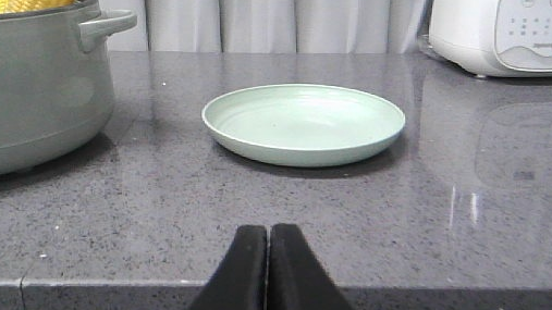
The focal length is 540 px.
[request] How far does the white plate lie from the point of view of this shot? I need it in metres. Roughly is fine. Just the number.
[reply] 0.57
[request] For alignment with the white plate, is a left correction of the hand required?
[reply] No
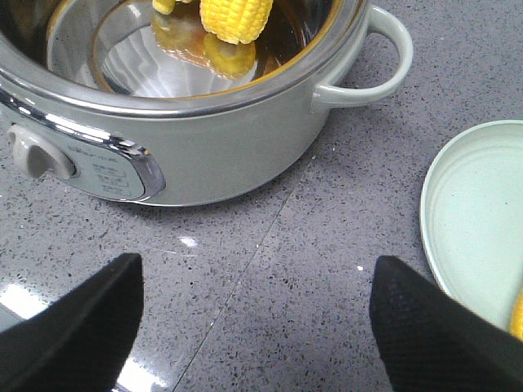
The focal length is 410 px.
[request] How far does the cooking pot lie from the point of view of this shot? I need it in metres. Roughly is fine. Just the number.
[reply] 0.19
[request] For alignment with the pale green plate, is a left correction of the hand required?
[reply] No
